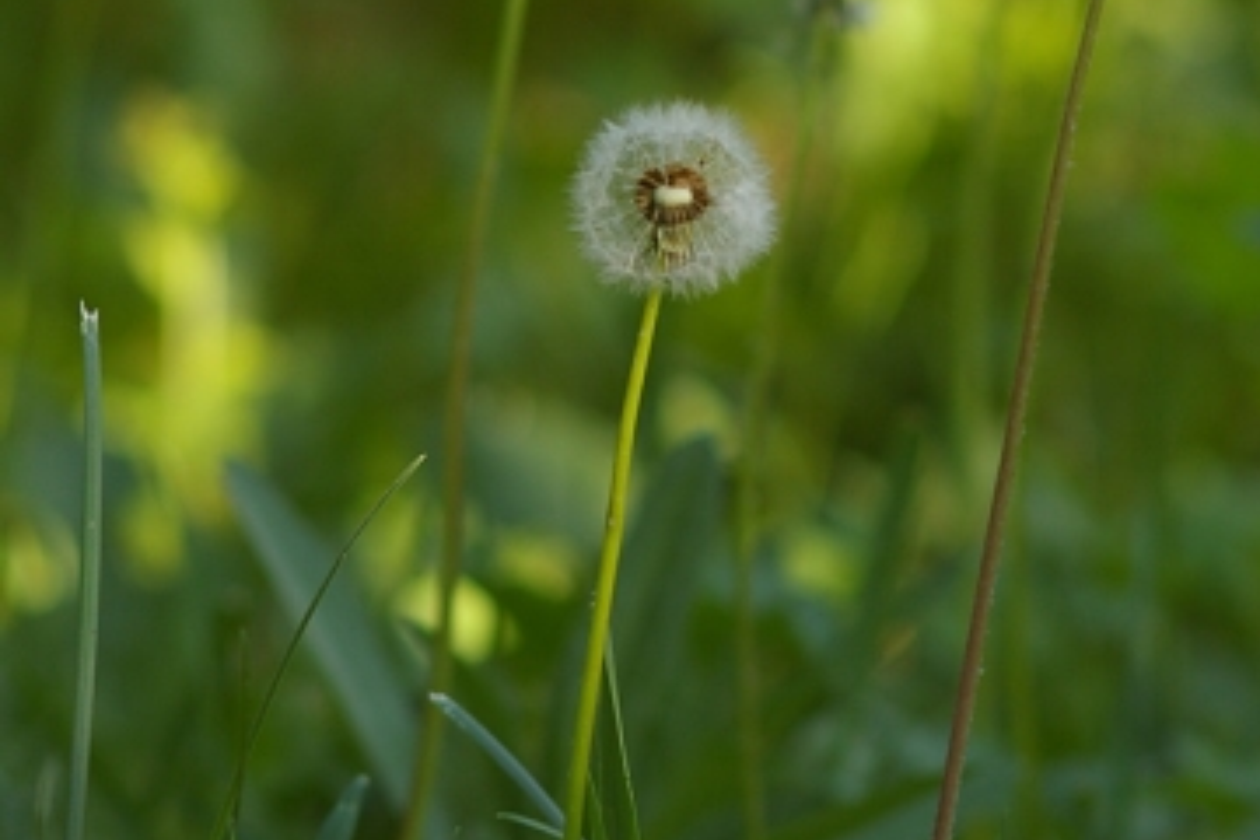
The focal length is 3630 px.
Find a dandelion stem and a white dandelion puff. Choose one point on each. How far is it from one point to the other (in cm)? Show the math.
Dandelion stem: pixel (995, 533), depth ≈ 75.5 cm
White dandelion puff: pixel (673, 201), depth ≈ 74.0 cm
Difference in the image plane ≈ 9.6 cm
Depth difference = 75.5 - 74.0 = 1.5 cm
Straight-line distance = √(difference in the image plane² + depth difference²) = √(9.6² + 1.5²) = 9.7 cm
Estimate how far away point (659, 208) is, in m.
0.744
